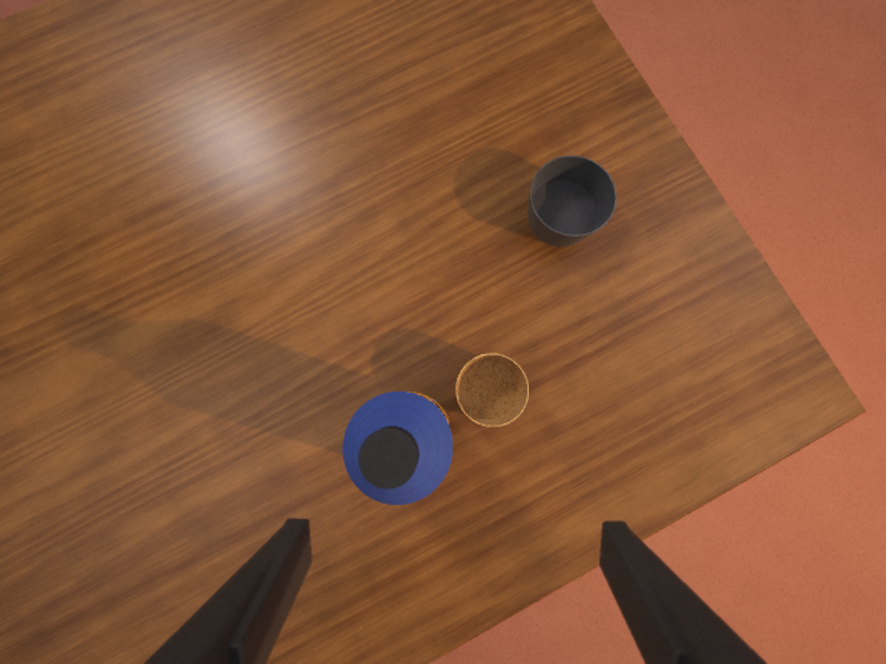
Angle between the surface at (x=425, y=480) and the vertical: 36 degrees
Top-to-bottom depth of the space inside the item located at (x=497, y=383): 33 millimeters
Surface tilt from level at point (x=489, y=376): 0 degrees
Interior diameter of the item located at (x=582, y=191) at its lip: 70 millimeters
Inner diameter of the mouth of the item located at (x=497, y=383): 54 millimeters
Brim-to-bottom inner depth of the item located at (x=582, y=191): 31 millimeters
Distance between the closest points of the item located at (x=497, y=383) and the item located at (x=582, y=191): 112 millimeters
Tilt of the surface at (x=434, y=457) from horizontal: 54 degrees
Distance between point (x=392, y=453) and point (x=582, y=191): 298 millimeters
